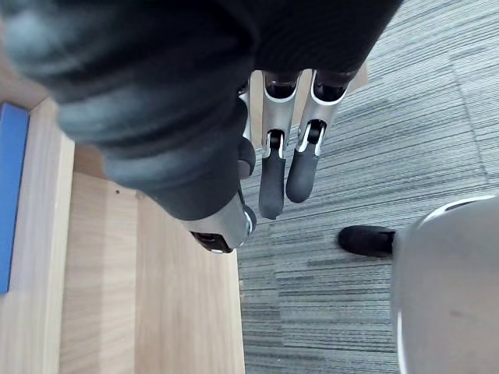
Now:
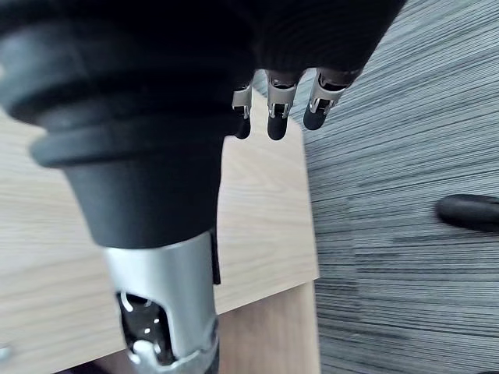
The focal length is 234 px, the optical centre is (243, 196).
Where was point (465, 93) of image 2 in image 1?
[359, 135]
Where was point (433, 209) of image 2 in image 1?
[337, 236]
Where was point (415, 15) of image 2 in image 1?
hidden
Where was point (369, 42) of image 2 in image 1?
on the gripper
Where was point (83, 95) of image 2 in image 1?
on the gripper
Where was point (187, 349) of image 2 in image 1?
moved
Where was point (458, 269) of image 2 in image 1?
[359, 290]
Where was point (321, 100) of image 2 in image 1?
on the gripper
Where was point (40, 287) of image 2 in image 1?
out of view
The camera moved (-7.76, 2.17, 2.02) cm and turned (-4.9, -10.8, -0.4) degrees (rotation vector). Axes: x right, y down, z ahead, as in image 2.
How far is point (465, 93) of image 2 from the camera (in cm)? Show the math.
Same point in image 1: (359, 135)
Lens distortion: too large to triangulate
Estimated depth ≈ 49.3 cm
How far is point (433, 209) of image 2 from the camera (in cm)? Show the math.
Same point in image 1: (337, 236)
Lens distortion: small
Without the rotation = (337, 236) rotated by (4.9, 10.8, 0.4) degrees = (391, 219)
Shift in x = 391 - 433 = -42 px
Pixels from centre = 391 - 243 = 148 px
Depth = (focal length * move right - pixels from centre * move ahead) / shift = (234 * (-7.76) - 148 * 2.02) / (-42) = (-1815.84 - 298.96) / (-42) = -2114.8 / (-42) = 50.4 cm
